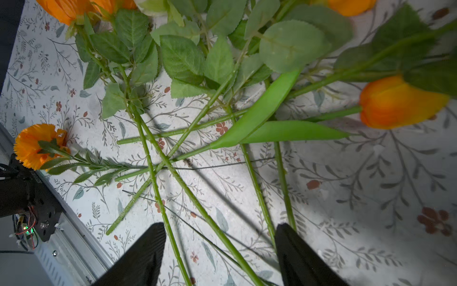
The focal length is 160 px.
**With only the camera's flash as light, would the orange bud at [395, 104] receive more flash light than the ruffled orange marigold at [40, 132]?
[A] yes
[B] no**
A

**If a person looks straight into the lens, is the ruffled orange marigold on their left side relative to the orange bud?
[A] no
[B] yes**
A

**A person stands in front of the camera, facing it. Which of their hands, right or left, is nearer to the ruffled orange marigold?
[A] right
[B] left**
A

**Would `dist(the ruffled orange marigold) < dist(the orange bud)` evaluate to true, with dist measured from the camera?
[A] yes
[B] no**
B

